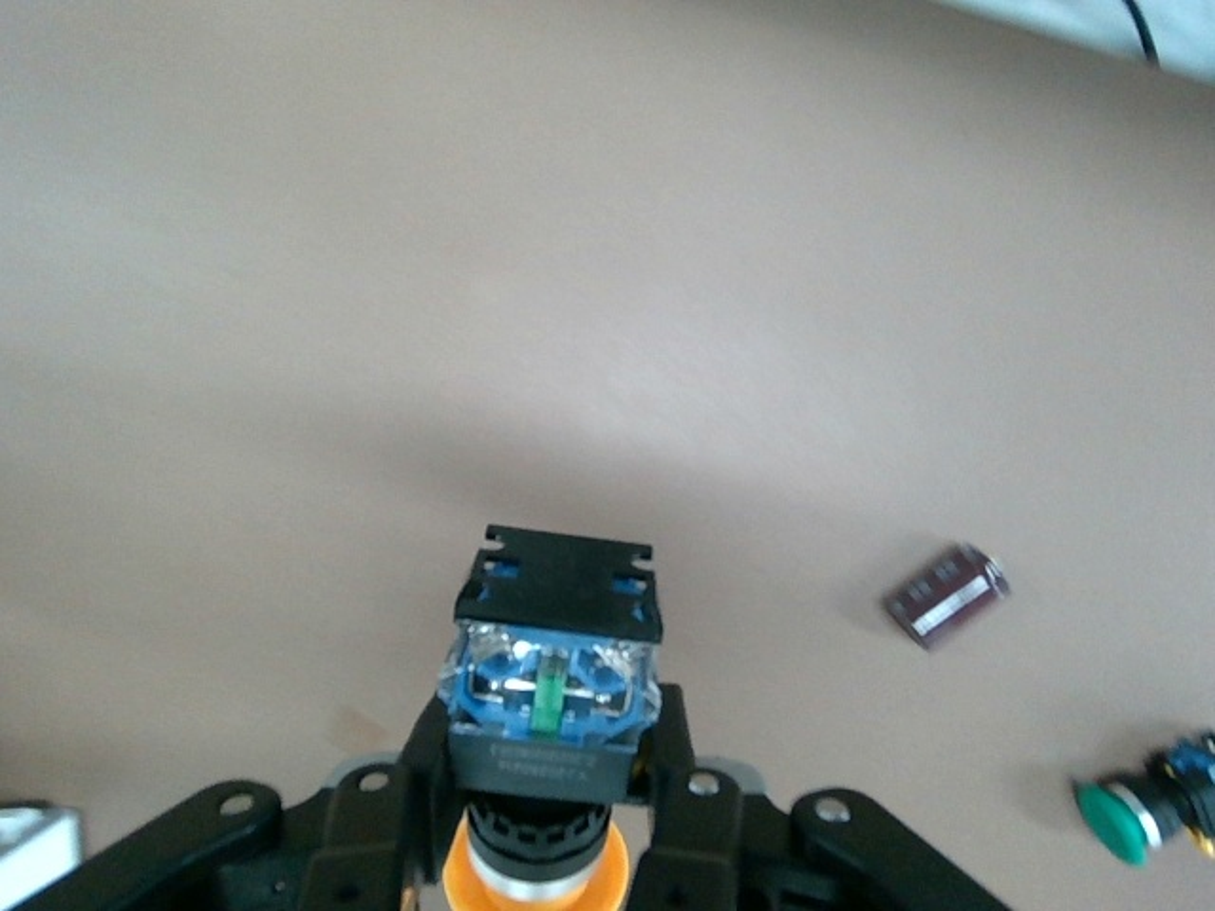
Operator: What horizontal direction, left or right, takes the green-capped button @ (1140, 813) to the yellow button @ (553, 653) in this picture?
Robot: left
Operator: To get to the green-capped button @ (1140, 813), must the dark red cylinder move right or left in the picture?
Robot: right
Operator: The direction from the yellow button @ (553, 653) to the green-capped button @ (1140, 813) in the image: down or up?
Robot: down
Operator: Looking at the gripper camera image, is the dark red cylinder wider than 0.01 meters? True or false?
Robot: true
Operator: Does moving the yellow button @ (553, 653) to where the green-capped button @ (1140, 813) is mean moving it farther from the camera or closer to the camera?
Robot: farther
